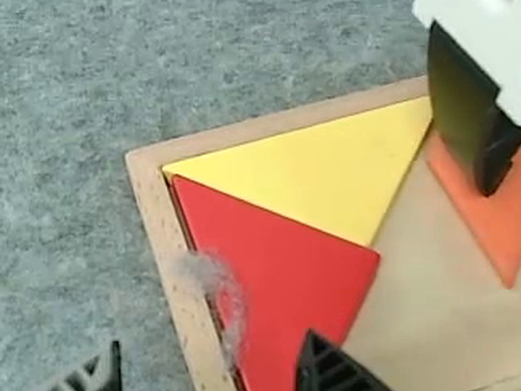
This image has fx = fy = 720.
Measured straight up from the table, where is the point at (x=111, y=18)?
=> 0.0 centimetres
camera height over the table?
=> 18.5 centimetres
